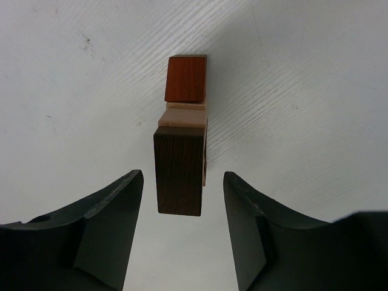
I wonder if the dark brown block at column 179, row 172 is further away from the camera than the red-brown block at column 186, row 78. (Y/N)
N

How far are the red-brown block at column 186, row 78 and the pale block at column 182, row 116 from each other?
~3.8 cm

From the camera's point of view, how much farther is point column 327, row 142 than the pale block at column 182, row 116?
~7.7 cm

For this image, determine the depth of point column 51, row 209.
~31.2 cm

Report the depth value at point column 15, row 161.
~28.4 cm

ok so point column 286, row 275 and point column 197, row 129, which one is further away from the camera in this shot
point column 197, row 129

